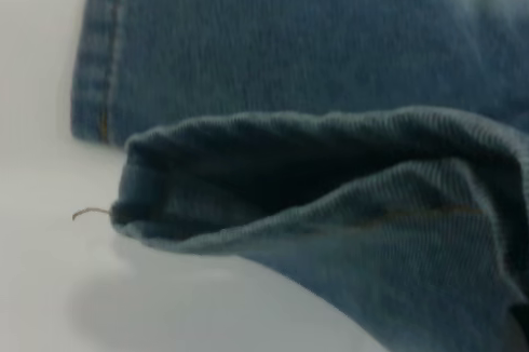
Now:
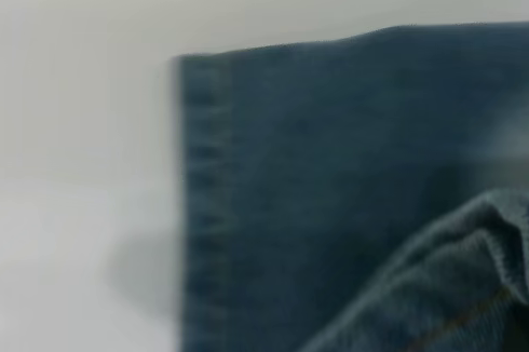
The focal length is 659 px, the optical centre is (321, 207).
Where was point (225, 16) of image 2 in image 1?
out of view
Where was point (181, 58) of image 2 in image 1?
out of view
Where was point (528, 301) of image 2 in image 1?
on the gripper
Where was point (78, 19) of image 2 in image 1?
out of view
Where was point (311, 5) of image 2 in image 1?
out of view
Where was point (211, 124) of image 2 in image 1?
out of view
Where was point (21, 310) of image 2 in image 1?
out of view
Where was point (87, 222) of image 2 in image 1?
out of view
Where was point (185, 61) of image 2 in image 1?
out of view
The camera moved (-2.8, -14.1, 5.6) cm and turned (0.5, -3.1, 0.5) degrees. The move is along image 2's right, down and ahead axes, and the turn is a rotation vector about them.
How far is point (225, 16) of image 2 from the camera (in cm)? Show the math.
Same point in image 1: out of view, so can't triangulate
Estimated depth ≈ 26.5 cm
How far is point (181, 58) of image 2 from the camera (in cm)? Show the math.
Same point in image 1: out of view, so can't triangulate
Estimated depth ≈ 25.4 cm
